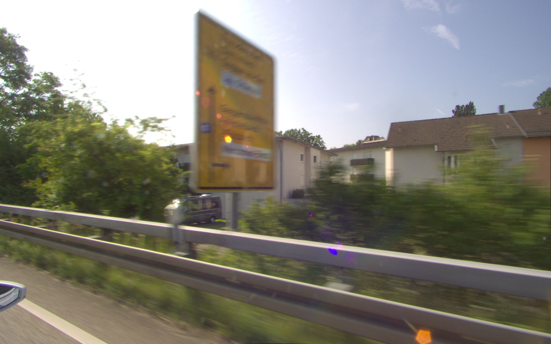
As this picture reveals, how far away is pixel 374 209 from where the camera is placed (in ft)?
15.6

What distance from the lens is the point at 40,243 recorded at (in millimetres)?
5130

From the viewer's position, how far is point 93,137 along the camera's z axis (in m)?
7.13

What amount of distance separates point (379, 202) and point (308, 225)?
1473 millimetres

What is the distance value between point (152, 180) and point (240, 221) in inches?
728

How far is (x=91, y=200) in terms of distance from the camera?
7255 millimetres

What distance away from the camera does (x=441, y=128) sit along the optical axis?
86.6 ft

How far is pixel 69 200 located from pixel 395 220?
8440 millimetres

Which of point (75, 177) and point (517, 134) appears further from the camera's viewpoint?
point (517, 134)

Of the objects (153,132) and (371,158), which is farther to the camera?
(371,158)

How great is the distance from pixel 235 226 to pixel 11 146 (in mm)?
15954

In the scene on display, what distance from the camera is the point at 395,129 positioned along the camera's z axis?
2878cm

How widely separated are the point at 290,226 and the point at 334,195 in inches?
45.4

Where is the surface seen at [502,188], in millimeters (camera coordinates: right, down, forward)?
(2884, 135, 3582)

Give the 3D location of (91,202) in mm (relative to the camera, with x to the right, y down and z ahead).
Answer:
(-4703, 627, 7192)

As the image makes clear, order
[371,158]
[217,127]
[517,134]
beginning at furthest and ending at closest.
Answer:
[371,158] → [517,134] → [217,127]

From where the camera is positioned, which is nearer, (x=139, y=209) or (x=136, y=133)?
(x=139, y=209)

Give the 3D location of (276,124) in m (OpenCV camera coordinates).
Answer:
(0.02, -1.17, 6.45)

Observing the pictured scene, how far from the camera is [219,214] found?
27.4 metres

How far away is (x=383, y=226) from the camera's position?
3866 millimetres

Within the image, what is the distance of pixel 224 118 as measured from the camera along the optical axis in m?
5.22

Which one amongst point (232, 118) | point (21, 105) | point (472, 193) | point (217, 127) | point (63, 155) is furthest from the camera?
point (21, 105)

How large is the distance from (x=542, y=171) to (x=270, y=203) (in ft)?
74.6
